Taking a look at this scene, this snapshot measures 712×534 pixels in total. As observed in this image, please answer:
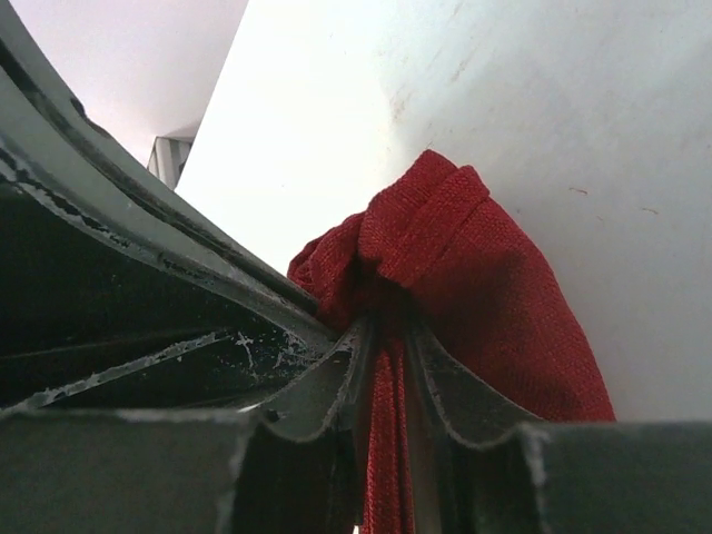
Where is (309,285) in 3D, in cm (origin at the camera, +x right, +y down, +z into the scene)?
(-1.3, 0.5, 14.0)

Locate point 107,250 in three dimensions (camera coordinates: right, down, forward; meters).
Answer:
(-0.043, -0.003, 0.086)

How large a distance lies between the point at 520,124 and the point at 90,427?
0.406 feet

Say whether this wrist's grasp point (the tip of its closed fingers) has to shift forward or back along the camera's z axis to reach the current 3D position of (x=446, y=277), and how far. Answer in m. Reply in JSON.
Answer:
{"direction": "back", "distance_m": 0.034}

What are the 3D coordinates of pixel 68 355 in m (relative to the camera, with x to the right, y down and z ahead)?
(-0.054, 0.017, 0.094)

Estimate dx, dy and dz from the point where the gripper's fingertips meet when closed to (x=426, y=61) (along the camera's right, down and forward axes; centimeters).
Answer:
(1.4, -8.6, 1.1)

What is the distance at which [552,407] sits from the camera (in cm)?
10.1

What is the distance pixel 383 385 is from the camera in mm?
134

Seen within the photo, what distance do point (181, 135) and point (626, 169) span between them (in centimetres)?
45.3

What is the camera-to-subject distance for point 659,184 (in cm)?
9.7

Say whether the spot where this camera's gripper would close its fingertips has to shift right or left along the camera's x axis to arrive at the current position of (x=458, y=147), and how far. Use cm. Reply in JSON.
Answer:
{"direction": "right", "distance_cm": 2.2}

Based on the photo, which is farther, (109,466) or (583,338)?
(583,338)

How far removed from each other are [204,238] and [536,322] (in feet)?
0.247

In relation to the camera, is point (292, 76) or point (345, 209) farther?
point (292, 76)

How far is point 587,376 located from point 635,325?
15 millimetres

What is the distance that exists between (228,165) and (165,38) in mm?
162

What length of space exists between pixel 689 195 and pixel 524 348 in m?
0.047

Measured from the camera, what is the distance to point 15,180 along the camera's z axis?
2.70 inches

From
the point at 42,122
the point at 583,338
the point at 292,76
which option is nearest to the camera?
the point at 42,122

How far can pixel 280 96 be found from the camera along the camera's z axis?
0.829 feet

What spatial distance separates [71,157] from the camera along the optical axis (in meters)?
0.082

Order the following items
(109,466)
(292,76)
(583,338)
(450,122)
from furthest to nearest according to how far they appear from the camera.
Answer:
(292,76), (450,122), (583,338), (109,466)

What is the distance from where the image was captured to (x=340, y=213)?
0.658 feet

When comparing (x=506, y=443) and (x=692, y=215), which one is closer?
(x=506, y=443)

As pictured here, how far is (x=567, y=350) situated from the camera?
10.2cm

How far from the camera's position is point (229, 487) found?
0.031 metres

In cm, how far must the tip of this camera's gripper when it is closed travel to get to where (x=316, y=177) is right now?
9.4
